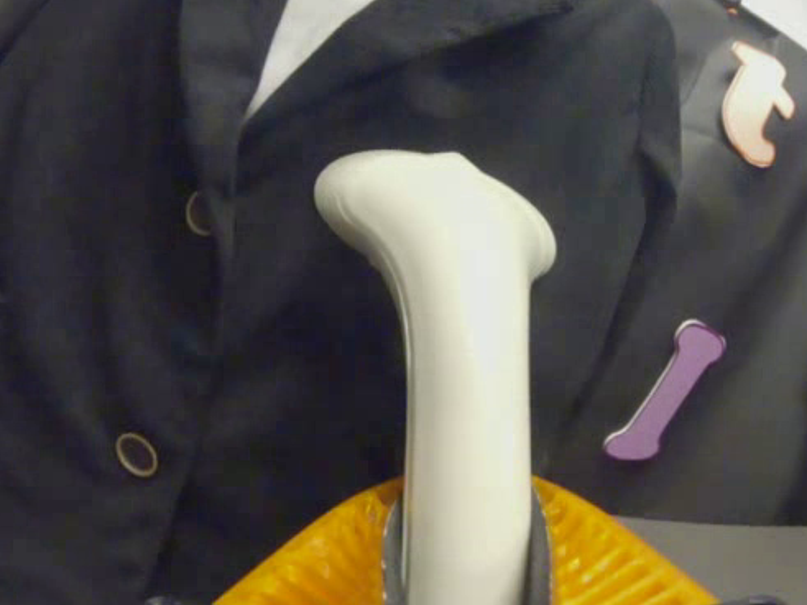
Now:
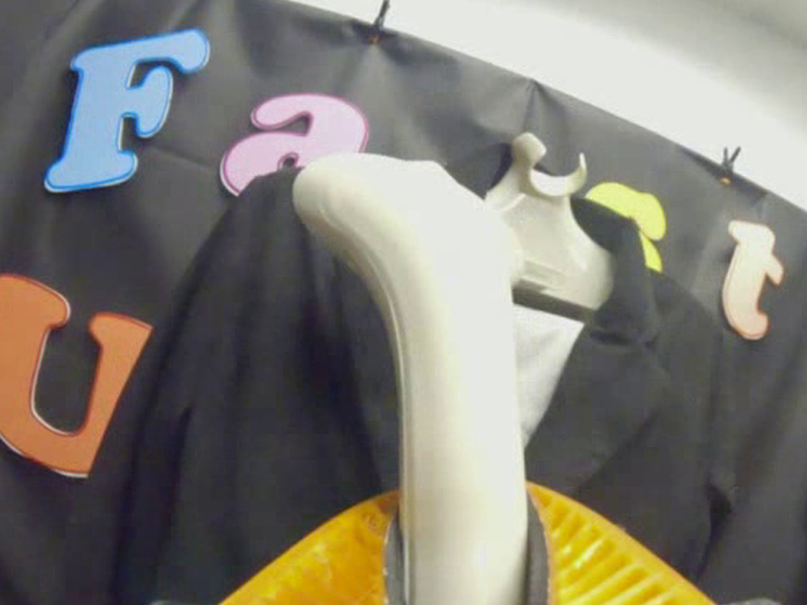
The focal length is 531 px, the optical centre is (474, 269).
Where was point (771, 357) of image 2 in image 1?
[778, 198]
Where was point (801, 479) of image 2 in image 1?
[805, 349]
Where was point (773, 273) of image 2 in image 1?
[782, 105]
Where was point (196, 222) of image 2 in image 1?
hidden
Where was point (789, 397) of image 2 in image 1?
[797, 250]
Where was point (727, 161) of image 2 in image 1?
out of view
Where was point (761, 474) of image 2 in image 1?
[761, 323]
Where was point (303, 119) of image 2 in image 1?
out of view
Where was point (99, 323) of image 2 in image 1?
hidden
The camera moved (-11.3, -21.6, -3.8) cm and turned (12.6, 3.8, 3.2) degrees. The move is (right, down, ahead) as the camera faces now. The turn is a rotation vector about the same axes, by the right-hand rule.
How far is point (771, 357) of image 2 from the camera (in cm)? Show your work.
In image 1: (778, 198)
Lens distortion: too large to triangulate
Depth ≈ 102.1 cm
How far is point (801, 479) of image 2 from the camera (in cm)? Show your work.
In image 1: (805, 349)
Lens distortion: too large to triangulate
Depth ≈ 94.2 cm
